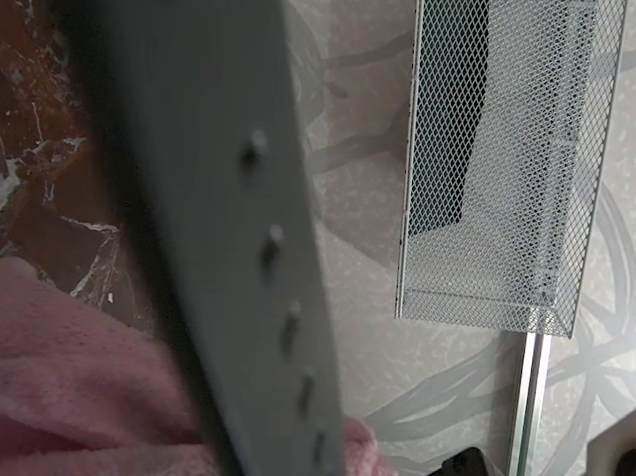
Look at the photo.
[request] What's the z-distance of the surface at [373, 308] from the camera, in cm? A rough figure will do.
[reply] Approx. 63 centimetres.
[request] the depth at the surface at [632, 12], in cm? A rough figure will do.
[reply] Approx. 51 centimetres.
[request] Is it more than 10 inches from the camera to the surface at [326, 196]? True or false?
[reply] True.
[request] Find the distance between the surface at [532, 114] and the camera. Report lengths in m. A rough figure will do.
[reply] Approx. 0.52 metres.
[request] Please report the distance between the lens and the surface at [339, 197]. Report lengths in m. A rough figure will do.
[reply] Approx. 0.62 metres.
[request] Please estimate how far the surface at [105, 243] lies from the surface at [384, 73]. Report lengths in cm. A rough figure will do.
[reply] Approx. 36 centimetres.
